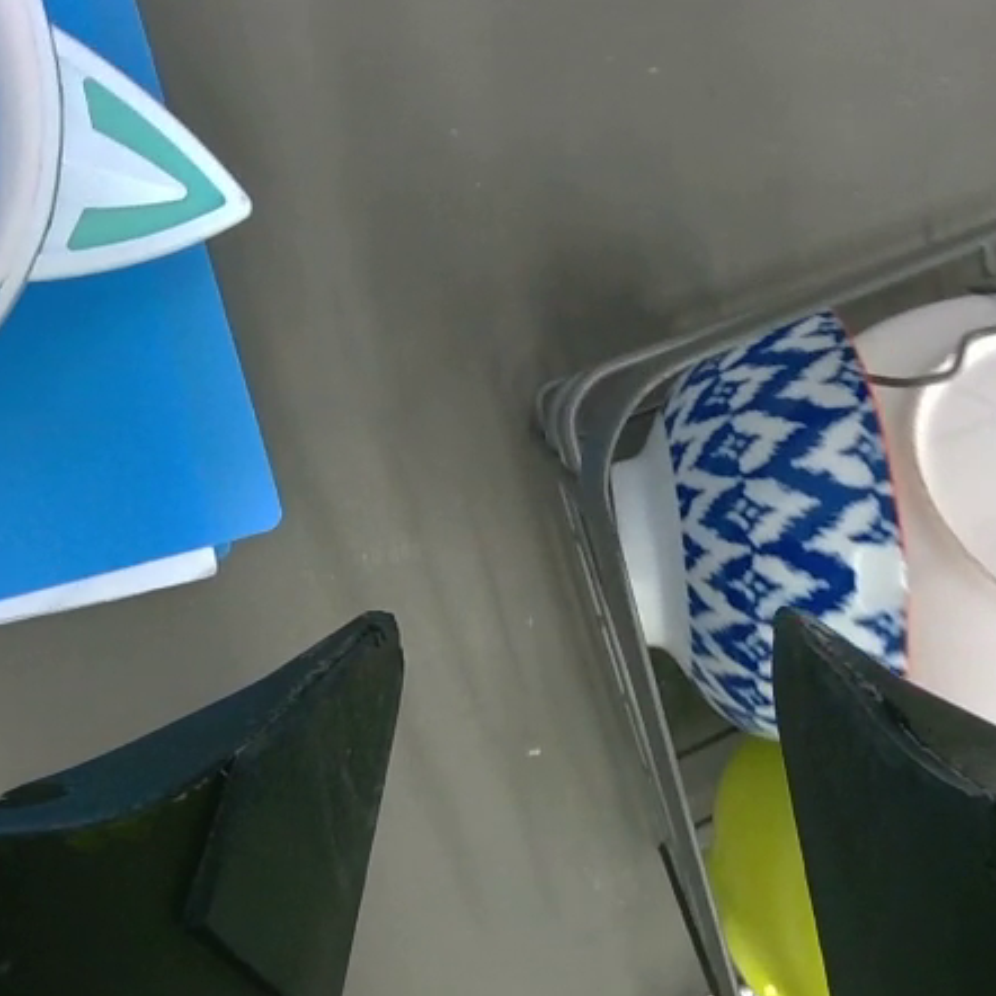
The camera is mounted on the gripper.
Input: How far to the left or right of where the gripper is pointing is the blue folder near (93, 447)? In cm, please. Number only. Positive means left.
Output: +13.0
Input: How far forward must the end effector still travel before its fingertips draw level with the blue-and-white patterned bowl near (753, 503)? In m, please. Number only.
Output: 0.041
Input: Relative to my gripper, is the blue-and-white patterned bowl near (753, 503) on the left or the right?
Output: right
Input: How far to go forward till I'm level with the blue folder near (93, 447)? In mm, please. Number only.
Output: 81
